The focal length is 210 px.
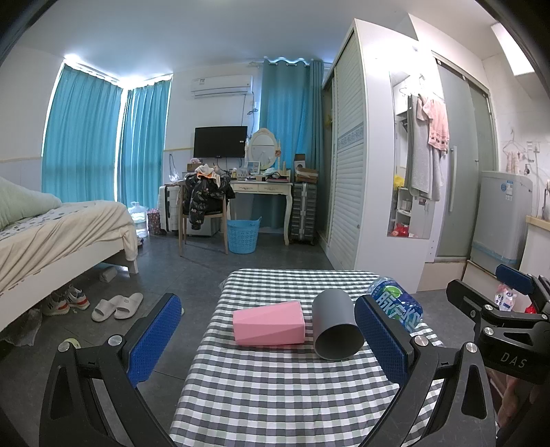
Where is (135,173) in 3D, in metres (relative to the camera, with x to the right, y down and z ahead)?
(-2.142, -1.024, 2.879)

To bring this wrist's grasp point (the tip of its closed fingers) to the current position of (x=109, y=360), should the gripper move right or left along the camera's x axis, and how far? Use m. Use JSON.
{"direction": "left", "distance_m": 0.055}

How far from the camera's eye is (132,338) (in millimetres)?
65

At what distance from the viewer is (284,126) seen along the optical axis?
250.4cm

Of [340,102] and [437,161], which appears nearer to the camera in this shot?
[437,161]

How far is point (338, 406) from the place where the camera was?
6.78 inches

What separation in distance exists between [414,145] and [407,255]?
0.742 metres

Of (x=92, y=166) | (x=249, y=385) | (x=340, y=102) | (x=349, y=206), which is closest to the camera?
(x=249, y=385)

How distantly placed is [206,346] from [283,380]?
12.0 centimetres

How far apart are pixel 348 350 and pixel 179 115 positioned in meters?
3.320

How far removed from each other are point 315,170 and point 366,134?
1.211 m

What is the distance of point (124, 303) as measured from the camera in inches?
39.40

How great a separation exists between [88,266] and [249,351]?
1.261 meters

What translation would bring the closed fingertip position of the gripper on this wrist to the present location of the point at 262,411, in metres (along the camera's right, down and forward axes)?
(-0.005, 0.156, 0.041)

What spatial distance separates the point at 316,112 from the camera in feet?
7.705

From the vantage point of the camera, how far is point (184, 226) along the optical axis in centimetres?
218.5

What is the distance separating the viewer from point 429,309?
1086 mm

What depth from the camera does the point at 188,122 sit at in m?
2.571

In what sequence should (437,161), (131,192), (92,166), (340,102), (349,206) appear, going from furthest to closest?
1. (131,192)
2. (92,166)
3. (340,102)
4. (349,206)
5. (437,161)

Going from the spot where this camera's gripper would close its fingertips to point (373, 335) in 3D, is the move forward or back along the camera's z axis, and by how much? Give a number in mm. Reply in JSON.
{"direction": "back", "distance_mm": 49}

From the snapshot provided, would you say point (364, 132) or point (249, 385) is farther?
point (364, 132)

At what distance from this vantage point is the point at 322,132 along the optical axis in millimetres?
2410

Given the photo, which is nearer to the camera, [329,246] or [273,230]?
[329,246]

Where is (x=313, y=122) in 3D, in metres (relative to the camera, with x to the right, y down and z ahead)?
(0.599, -1.458, 2.416)

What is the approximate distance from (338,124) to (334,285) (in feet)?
5.984

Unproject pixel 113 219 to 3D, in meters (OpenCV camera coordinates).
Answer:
(-1.050, -0.111, 1.168)

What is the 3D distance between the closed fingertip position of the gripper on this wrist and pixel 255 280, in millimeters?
359
